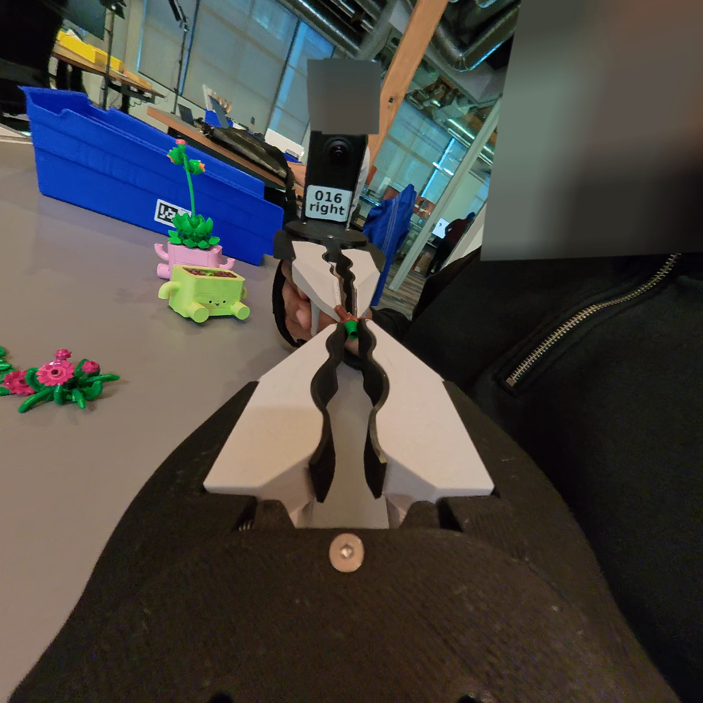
(1) In this picture, how far from the camera is the spot at (x=211, y=204)? A rough figure will do. Write numbers in words.
Solution: forty-one centimetres
(2) Give the depth of the spot at (x=483, y=397) relative to the camera. A rough figure will do. Write numbers in words.
Solution: twenty-four centimetres
(3) Estimate the camera's range to the spot at (x=91, y=33). A rough figure will do. Write numbers in words.
Solution: three hundred sixty centimetres
